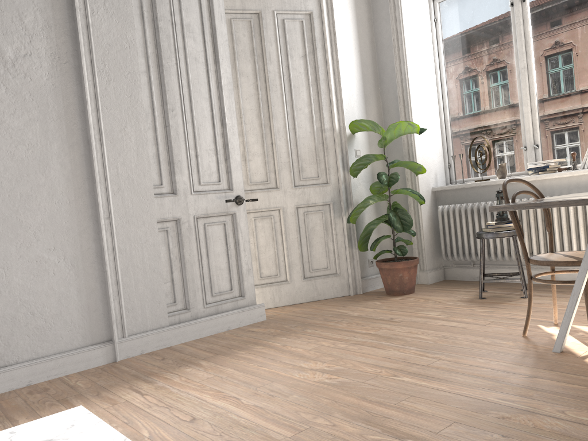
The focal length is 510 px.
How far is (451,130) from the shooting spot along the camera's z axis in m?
5.21

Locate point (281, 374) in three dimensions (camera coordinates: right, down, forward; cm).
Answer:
(-7, 80, 272)

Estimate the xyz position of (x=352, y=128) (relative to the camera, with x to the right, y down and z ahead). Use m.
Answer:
(0.55, -0.91, 4.81)

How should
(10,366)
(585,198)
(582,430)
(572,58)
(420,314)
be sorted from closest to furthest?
(582,430), (585,198), (10,366), (420,314), (572,58)

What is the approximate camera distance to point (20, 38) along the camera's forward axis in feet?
10.1

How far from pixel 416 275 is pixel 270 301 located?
135 centimetres

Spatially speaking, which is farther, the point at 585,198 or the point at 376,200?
the point at 376,200

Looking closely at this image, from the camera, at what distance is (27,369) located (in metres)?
3.00

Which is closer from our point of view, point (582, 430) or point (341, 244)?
point (582, 430)

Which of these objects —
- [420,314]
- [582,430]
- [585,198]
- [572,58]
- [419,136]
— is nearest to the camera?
[582,430]

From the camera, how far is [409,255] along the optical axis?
16.9ft

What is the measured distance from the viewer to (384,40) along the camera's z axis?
511 centimetres

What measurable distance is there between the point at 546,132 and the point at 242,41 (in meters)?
2.82

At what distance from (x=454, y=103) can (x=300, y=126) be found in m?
1.66

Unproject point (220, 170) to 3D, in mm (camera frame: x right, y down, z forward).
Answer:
(-577, -423, 3983)

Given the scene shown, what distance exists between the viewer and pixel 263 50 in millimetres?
4589

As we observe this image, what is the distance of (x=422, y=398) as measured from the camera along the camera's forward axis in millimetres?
2197

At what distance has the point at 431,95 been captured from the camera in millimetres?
5167

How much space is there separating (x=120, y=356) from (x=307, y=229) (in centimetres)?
203

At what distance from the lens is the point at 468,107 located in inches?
198

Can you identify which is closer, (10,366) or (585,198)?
(585,198)

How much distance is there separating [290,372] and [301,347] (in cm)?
49

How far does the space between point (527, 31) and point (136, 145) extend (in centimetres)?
351
